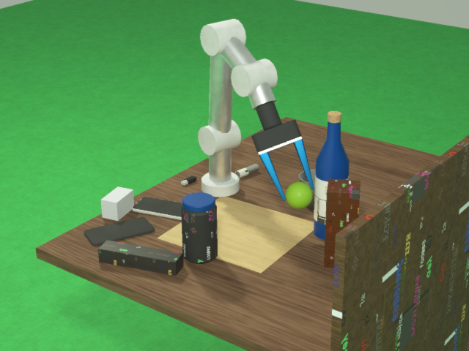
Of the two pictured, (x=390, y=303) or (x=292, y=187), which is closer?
(x=390, y=303)

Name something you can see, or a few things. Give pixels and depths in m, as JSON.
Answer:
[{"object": "box", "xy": [339, 212], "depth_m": 1.884}, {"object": "block", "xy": [117, 203], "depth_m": 2.135}]

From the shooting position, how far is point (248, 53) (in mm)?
2080

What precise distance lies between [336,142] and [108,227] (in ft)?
1.895

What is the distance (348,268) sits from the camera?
1.497 m

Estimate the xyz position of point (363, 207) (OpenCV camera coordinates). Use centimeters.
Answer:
(32.1, 7.9, 220.8)

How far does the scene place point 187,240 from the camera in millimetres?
1942

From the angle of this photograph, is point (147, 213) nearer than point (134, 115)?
Yes

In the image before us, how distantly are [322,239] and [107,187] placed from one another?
212.3 cm

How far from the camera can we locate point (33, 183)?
4.079m

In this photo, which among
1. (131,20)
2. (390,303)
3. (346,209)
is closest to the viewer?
(390,303)

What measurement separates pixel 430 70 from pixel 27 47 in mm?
2702

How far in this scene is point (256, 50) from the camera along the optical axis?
5.950 meters

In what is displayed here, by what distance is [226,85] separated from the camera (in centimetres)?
214.8

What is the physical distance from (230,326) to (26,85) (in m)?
3.880

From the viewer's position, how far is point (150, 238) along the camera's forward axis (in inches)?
81.52

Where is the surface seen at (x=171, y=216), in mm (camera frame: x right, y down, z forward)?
(-153, 99, 2157)

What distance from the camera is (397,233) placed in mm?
1631
